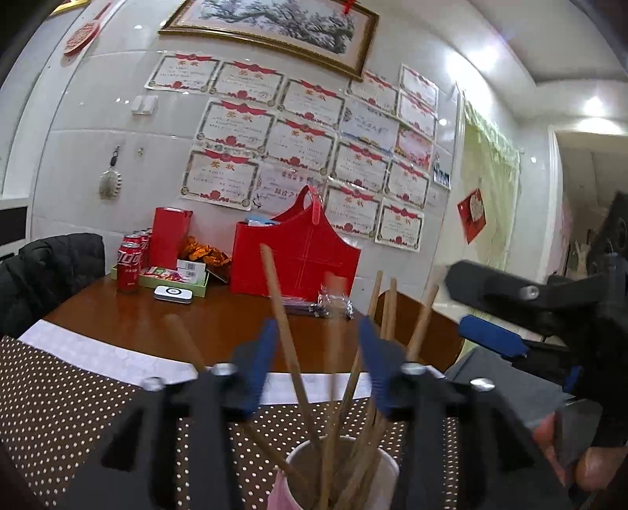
Operator: Estimate depth: the spot at pixel (476, 245). I need it in inches.
Robot: 59.7 inches.
Operator: Estimate the camera's range to the spot at pixel (172, 244). I need it in inches.
Robot: 25.6 inches.
Operator: Where along the depth axis is the spot at pixel (389, 163), counting from the camera? I need it in inches.
Robot: 39.4 inches.
Operator: Which has the larger depth value, the spot at pixel (212, 398) or the spot at pixel (323, 427)?
Robot: The spot at pixel (323, 427).
Operator: How much distance lies between the spot at pixel (389, 163) and the spot at pixel (476, 245), point to point? I need it in inches.
Robot: 41.4 inches.
Operator: The spot at pixel (468, 281) — depth? I need it in inches.
Robot: 3.1 inches.
Operator: Distance, the spot at pixel (420, 187) to the spot at pixel (212, 398)? I need it in inches.
Robot: 48.8 inches.
Operator: So is the spot at pixel (420, 187) further from the camera than 30 inches, would you say?
Robot: Yes.
